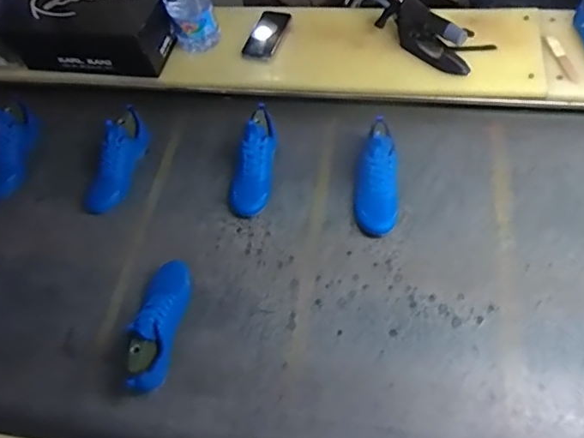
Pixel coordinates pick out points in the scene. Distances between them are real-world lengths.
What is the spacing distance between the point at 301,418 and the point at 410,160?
537mm

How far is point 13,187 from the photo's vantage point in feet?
3.879

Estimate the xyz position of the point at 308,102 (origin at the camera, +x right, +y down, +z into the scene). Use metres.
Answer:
(0.038, -0.261, 1.167)

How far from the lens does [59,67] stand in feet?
4.101

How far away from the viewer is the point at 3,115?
45.66 inches

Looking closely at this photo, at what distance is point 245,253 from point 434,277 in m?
0.354

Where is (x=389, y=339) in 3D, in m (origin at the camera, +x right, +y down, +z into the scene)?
(0.165, 0.203, 0.863)

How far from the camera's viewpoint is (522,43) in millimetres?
1115

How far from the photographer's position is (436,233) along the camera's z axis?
953 millimetres

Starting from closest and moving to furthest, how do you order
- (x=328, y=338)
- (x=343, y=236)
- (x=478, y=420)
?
1. (x=478, y=420)
2. (x=328, y=338)
3. (x=343, y=236)

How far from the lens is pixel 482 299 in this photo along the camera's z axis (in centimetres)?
87.7

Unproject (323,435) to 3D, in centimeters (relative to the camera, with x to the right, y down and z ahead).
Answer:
(5.0, 34.1, 81.2)

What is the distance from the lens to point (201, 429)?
85.4 centimetres

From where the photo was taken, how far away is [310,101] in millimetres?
1166

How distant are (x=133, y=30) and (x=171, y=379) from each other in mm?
758

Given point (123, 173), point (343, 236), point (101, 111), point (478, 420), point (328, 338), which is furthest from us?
point (101, 111)

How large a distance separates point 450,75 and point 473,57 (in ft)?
0.229

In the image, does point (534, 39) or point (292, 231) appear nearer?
point (292, 231)

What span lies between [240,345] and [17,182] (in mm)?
656

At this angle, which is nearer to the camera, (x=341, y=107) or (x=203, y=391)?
(x=203, y=391)

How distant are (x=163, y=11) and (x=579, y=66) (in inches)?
35.58

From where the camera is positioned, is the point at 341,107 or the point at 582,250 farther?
the point at 341,107

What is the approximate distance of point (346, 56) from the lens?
46.66 inches
